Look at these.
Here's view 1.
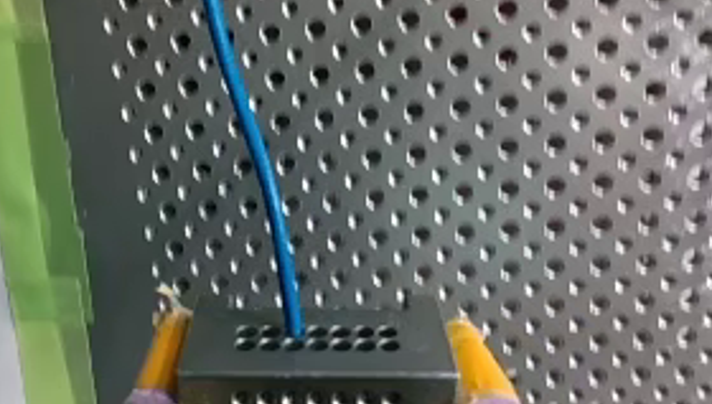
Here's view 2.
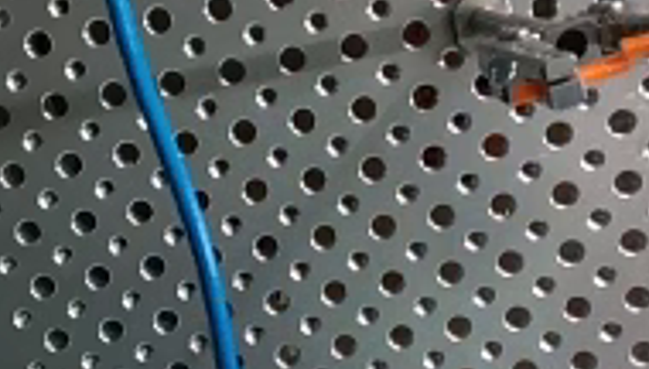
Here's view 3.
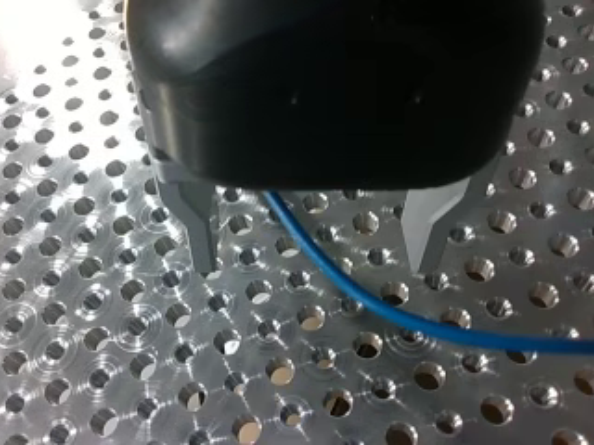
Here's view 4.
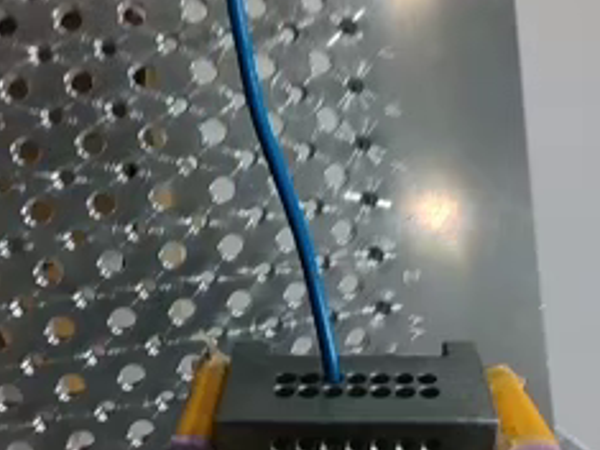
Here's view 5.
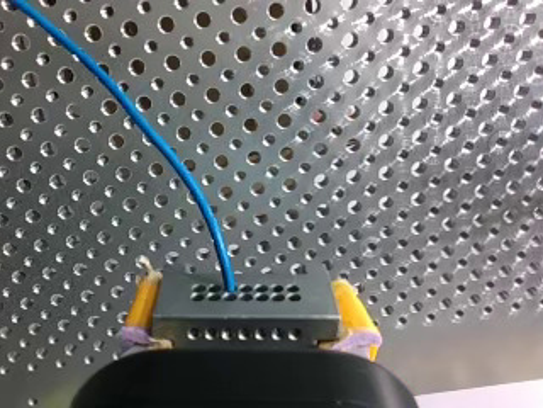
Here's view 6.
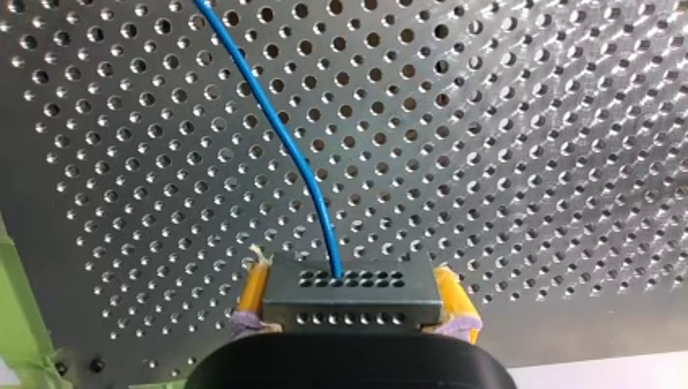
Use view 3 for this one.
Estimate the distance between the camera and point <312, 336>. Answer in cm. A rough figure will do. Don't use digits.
eighteen centimetres

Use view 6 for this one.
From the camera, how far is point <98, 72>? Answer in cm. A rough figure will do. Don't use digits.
twenty-nine centimetres

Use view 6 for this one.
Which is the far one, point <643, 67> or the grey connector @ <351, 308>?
point <643, 67>

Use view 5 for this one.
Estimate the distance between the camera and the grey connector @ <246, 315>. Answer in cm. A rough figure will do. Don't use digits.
twelve centimetres

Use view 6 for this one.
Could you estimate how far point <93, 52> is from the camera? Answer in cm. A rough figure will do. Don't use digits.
twenty-nine centimetres

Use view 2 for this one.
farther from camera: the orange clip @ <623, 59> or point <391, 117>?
point <391, 117>

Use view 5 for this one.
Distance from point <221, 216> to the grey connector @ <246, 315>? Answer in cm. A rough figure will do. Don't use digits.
twenty centimetres

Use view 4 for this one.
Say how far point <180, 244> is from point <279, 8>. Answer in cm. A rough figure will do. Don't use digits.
nine centimetres

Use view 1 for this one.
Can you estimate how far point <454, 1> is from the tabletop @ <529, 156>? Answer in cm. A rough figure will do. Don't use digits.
eight centimetres

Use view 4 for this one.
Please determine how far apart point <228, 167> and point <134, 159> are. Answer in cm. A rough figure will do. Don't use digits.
three centimetres

